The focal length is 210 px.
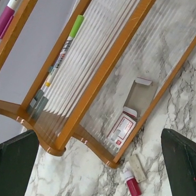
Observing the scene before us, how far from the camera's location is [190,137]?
0.385 m

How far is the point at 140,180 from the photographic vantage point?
16.09 inches

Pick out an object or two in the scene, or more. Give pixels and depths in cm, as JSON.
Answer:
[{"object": "small pale block", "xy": [137, 167], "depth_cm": 41.8}, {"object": "flat white card", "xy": [122, 128], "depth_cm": 44.5}]

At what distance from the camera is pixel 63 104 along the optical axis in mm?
379

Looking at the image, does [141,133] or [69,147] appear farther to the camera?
[69,147]

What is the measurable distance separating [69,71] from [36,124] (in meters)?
0.113

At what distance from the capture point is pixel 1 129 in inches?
24.68

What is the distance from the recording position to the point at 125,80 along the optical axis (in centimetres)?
49.2

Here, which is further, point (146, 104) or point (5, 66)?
point (5, 66)

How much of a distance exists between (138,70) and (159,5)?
0.157 meters

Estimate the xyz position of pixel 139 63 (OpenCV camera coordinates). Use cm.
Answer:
(9.4, -7.7, 48.2)

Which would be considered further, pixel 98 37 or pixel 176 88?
pixel 176 88

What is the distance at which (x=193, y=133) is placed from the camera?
38.3cm

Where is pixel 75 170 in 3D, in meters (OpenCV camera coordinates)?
(-0.056, 0.178, 0.517)

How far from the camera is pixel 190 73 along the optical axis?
41.1cm

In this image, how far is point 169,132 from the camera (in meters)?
0.131

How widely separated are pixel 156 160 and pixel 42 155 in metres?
0.327

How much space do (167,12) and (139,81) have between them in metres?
0.171
